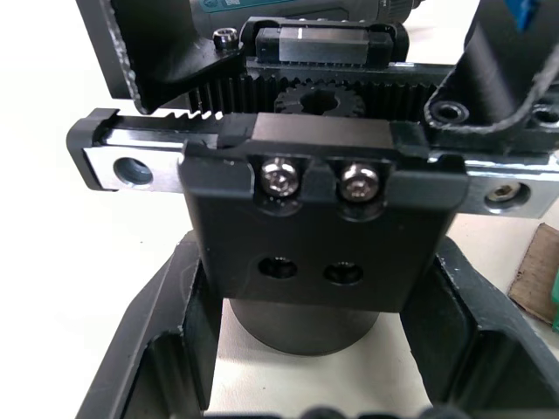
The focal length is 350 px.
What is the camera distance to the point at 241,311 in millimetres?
88

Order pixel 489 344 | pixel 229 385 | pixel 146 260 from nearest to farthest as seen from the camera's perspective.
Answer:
pixel 489 344 → pixel 229 385 → pixel 146 260

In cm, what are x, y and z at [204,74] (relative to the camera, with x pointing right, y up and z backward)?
(-1.4, 2.5, -6.7)

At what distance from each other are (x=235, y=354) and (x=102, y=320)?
39 millimetres

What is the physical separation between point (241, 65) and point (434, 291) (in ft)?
0.192

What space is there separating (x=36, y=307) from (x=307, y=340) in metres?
0.079

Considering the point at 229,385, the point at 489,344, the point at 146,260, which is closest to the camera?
the point at 489,344

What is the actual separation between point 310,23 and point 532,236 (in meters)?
0.107

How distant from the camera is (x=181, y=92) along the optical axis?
0.217 ft

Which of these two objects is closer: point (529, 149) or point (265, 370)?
point (529, 149)

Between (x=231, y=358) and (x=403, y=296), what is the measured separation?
0.170 ft

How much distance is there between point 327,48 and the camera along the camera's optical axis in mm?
70

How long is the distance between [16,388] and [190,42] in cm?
9.2

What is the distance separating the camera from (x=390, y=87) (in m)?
0.068

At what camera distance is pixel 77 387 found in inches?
3.33

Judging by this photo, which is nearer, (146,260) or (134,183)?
(134,183)

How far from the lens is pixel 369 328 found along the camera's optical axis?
95 millimetres

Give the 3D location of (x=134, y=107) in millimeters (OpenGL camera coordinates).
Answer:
(-26, 18, -64)

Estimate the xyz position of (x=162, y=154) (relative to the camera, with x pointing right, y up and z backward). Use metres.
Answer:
(-0.019, 0.009, -0.058)

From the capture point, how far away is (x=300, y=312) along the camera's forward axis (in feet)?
0.246

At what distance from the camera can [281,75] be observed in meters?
0.070

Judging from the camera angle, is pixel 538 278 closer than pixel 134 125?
No

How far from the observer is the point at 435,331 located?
66 mm
